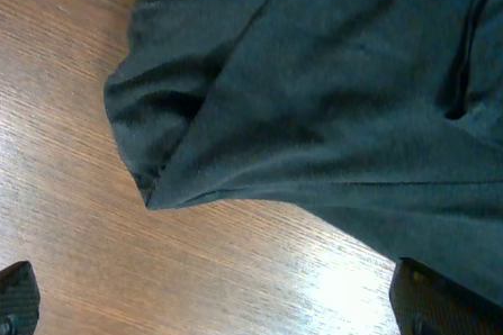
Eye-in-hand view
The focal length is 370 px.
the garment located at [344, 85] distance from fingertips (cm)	12.1
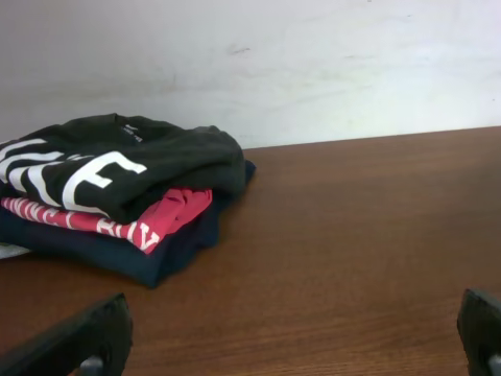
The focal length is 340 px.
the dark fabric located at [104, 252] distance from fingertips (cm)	30.3
